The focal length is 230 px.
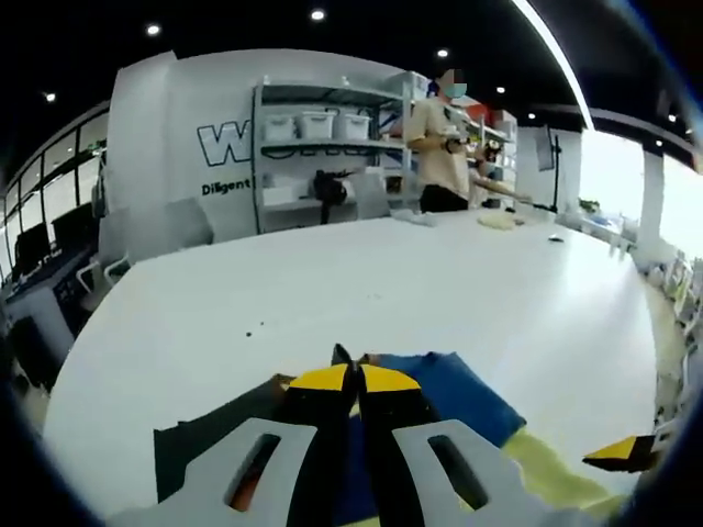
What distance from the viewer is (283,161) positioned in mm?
2261

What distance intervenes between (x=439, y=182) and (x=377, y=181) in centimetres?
74.1

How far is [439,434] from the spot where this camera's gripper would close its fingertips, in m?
0.079

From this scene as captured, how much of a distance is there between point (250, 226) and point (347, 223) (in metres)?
1.737

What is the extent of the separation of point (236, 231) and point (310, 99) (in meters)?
1.629

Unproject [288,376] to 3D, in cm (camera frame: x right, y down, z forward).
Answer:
(-8.4, 13.8, 25.3)

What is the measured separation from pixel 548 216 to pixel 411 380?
198.1 cm

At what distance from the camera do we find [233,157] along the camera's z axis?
77.95 inches

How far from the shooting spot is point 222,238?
86.17 inches

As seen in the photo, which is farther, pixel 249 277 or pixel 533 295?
pixel 249 277

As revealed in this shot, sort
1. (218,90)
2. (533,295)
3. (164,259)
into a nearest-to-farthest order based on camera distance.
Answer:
(533,295)
(164,259)
(218,90)

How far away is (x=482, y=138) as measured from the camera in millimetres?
2810

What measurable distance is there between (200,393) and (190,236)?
1.626m

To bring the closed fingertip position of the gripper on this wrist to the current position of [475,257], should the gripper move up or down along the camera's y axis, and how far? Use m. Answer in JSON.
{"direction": "up", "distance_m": 0.066}

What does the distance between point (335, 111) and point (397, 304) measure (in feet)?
8.828

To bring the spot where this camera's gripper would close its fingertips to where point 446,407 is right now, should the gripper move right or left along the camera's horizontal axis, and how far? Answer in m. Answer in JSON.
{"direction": "right", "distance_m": 0.096}

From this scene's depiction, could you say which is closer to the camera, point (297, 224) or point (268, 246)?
point (268, 246)

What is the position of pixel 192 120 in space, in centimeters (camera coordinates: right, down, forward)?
(-166.2, -144.2, 158.3)

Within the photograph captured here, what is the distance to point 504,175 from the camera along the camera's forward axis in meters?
3.819

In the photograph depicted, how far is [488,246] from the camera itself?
0.708m

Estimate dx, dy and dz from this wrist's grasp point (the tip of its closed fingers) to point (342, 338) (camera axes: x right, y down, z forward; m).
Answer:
(-0.019, 0.059, 0.201)

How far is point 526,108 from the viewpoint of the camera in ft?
10.918

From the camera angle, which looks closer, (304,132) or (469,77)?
(304,132)

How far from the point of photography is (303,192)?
2178mm

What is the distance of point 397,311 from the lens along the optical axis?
39.0cm

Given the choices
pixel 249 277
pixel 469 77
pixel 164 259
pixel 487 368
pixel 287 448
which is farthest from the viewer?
pixel 469 77

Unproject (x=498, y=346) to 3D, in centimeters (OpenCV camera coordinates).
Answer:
(21.0, 12.5, 28.6)
